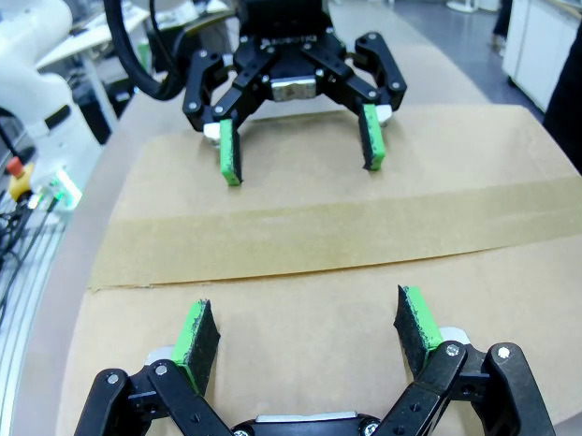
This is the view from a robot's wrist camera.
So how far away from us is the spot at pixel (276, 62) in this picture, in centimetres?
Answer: 22.7 cm
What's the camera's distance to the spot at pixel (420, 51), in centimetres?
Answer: 58.8 cm
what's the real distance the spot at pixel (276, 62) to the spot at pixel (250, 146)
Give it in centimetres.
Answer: 6.4 cm
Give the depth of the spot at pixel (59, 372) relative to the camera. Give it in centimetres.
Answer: 24.3 cm
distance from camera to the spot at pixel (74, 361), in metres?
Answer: 0.135 m
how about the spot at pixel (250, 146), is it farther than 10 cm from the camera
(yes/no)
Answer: yes
